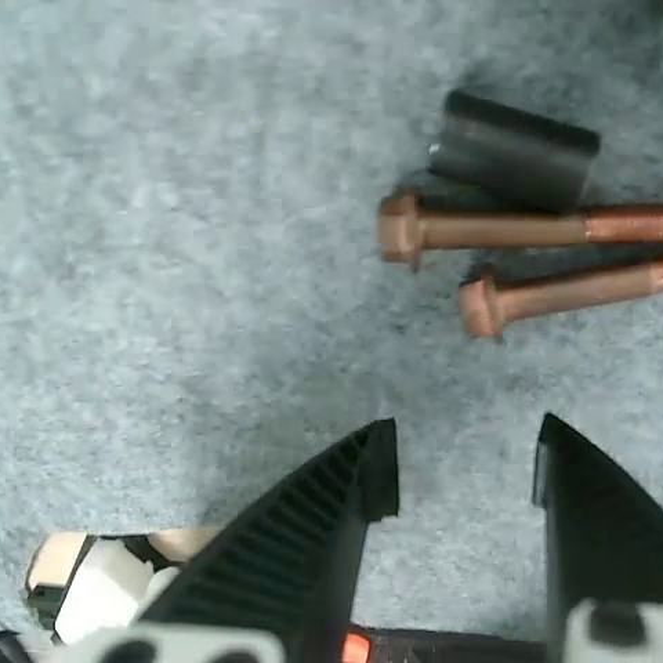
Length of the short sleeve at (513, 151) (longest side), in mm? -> Best guess, 30 mm.
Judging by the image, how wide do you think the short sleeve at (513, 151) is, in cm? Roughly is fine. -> My estimate is 2 cm.
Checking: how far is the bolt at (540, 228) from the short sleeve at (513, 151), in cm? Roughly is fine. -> Around 2 cm, point to point.
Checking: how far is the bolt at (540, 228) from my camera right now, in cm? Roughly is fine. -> 13 cm.
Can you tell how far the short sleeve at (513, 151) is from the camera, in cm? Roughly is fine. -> 12 cm.
